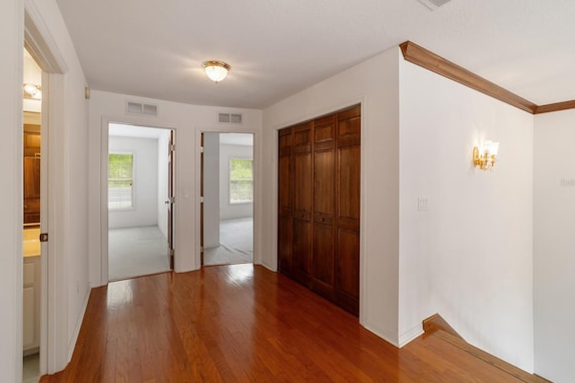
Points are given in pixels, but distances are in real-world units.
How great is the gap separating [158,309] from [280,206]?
206 centimetres

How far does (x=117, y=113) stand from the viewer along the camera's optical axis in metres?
3.40

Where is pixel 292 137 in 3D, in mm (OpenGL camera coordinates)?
(56, 767, -3789)

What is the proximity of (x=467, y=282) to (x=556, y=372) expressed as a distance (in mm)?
2505

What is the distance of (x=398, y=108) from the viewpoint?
2304 millimetres

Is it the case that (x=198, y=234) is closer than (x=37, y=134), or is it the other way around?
(x=37, y=134)

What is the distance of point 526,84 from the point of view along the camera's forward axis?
10.6ft

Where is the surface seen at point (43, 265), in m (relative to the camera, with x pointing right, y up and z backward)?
(-1.71, -0.51, -1.81)

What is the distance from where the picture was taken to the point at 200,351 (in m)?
2.17

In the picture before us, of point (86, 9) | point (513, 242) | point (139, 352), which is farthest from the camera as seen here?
point (513, 242)

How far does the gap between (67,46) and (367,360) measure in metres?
3.34

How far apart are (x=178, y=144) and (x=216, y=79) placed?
1.62 m

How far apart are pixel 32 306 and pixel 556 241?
6.08 metres

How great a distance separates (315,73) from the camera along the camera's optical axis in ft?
9.38

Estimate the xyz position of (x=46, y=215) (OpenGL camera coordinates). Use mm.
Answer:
(-1691, -163, -1810)

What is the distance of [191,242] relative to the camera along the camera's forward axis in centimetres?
399

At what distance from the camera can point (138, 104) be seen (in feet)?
11.6

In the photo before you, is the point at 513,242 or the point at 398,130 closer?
the point at 398,130

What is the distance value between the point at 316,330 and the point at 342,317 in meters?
0.38

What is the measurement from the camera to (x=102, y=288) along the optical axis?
334 cm

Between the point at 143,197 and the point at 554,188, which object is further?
the point at 143,197

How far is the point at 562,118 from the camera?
3931 millimetres

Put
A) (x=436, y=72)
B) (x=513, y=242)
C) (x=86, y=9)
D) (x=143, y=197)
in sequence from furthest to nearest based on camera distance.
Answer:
(x=143, y=197) > (x=513, y=242) > (x=436, y=72) > (x=86, y=9)
